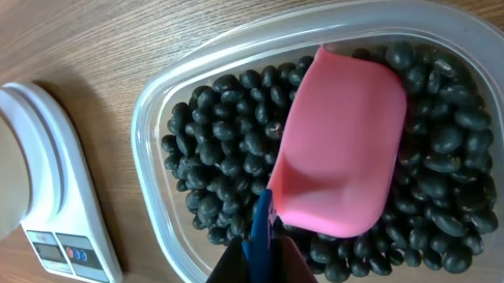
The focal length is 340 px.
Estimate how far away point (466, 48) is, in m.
0.088
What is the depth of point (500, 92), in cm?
8.6
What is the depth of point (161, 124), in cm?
16.5
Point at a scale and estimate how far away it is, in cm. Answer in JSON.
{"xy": [61, 223], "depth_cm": 33.8}
